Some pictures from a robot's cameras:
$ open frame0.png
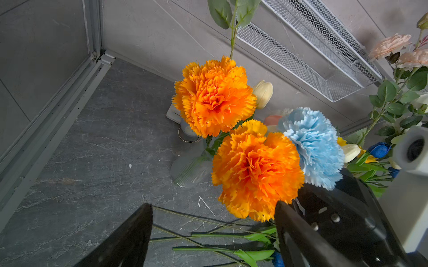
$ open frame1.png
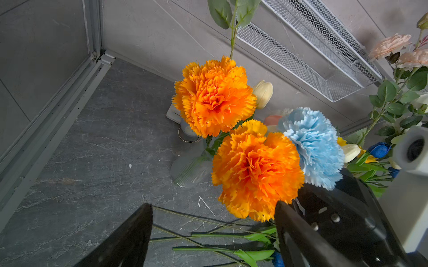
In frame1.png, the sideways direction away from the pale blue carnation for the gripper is left.
